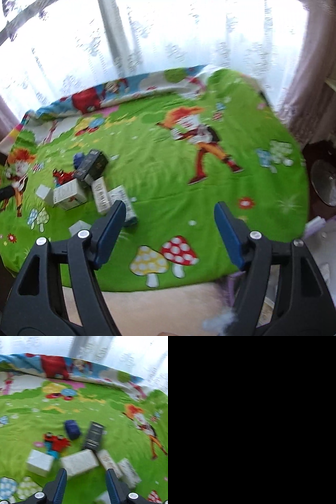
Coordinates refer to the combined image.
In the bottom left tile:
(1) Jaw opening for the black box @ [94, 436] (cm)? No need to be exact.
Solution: 4
